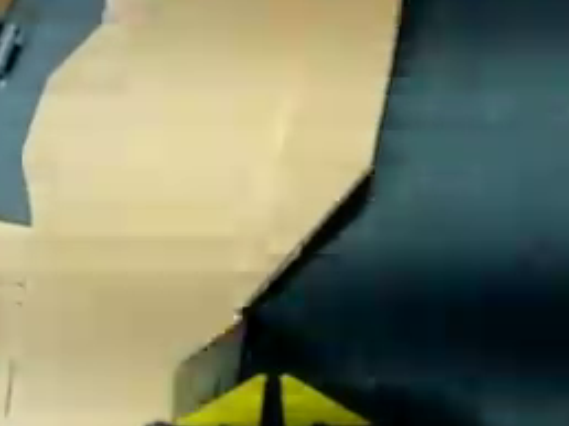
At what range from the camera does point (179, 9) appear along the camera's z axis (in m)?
0.20

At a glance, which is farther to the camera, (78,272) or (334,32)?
(78,272)

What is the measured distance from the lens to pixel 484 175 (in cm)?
9.8

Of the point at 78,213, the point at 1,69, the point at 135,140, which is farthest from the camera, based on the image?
the point at 1,69

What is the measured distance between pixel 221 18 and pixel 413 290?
13.3 centimetres

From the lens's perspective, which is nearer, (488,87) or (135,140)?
(488,87)

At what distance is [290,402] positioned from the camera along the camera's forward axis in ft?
0.30

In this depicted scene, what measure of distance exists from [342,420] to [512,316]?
0.134 ft

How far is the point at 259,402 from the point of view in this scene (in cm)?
9.1

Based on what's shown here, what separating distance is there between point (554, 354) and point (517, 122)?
0.169 ft

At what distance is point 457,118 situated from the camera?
10.5 cm

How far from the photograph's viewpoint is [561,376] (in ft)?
0.25

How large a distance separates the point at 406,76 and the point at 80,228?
0.17 meters

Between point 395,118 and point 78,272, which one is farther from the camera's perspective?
point 78,272

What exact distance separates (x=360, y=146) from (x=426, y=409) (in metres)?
0.07

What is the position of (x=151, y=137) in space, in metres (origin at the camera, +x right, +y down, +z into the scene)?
(-0.056, -0.031, 0.187)

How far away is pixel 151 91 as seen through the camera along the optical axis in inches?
7.72

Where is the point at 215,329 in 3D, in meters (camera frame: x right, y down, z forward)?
(-0.021, 0.036, 0.137)

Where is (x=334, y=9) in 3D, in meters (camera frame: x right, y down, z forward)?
(0.016, -0.064, 0.136)

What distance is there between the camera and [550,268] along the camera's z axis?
0.08 m

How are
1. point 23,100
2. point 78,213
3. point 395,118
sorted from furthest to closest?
point 23,100, point 78,213, point 395,118

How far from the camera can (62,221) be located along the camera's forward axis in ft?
0.75

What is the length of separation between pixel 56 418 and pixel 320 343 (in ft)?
0.53
